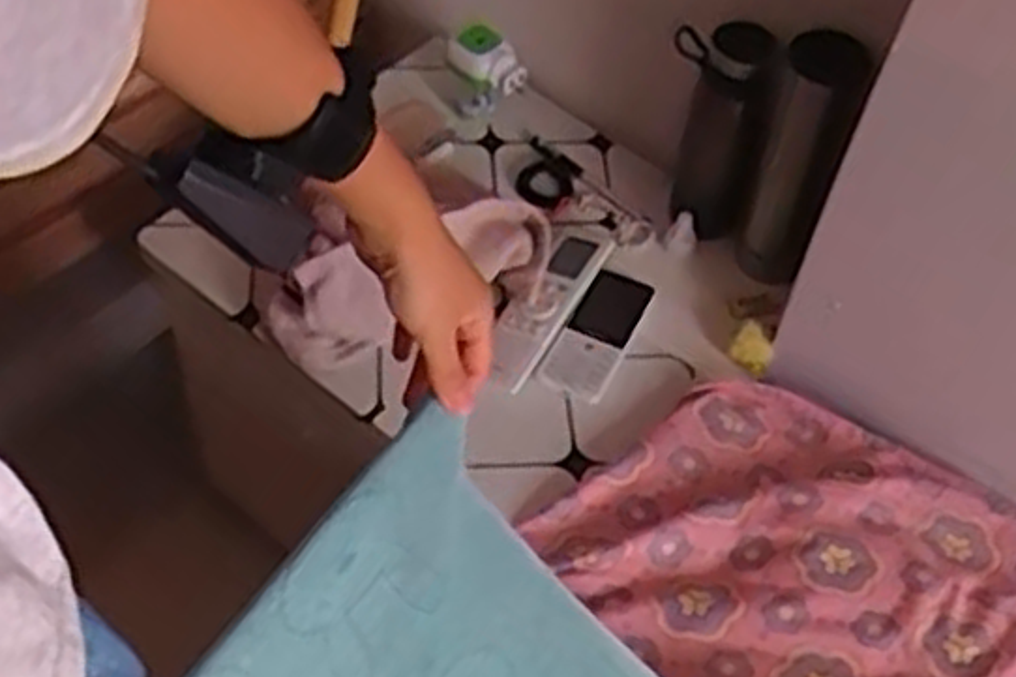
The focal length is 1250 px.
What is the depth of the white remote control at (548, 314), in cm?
103.4
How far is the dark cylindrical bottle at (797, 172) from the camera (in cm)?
99.1
